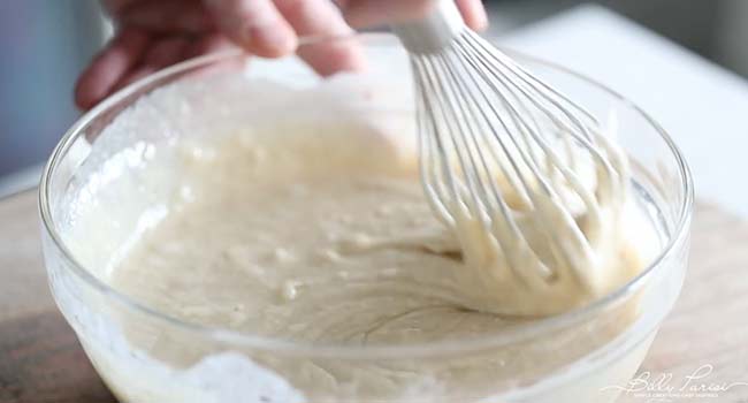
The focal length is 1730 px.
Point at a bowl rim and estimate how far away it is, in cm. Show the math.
Location: (356, 350)
Opposite edges: (43, 217), (669, 253)
Apparent size = √((669 - 43)² + (253 - 217)²) = 627 px
True size ≈ 22.0 cm
Distance from the camera = focal length × true size / apparent size = 1730 × 22.0 / 627 = 60.7 cm
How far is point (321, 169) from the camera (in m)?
0.830
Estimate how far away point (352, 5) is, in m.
0.643
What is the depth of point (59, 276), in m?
0.666
